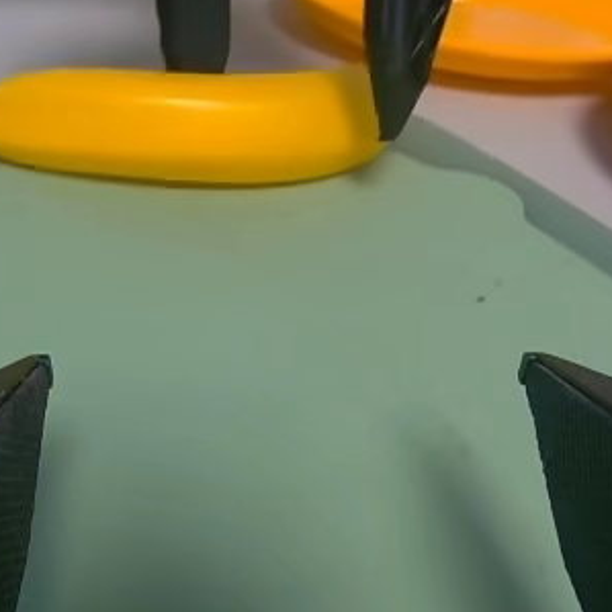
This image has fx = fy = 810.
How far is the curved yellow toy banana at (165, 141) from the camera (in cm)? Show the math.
Physical span ≈ 3.4 cm
Endpoints: (164, 73), (166, 181)
Span in the image = √((166 − 164)² + (181 − 73)²) = 108 px
Distance = focal length × physical span ÷ span in the image = 810 × 3.4 ÷ 108 = 25.5 cm
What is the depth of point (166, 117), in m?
0.251
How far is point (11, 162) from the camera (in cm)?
26.7
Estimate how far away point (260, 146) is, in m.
0.254
